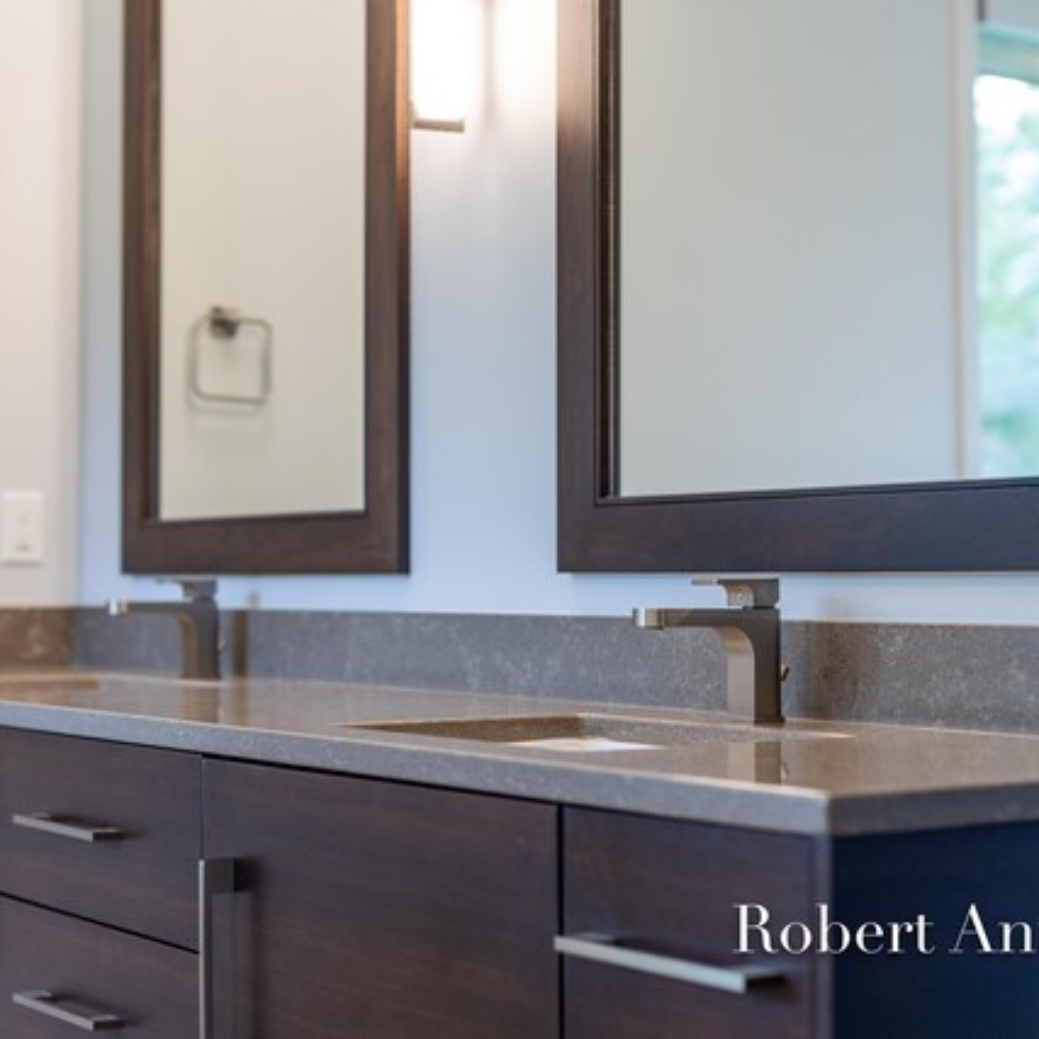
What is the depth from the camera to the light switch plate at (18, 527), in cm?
319.1
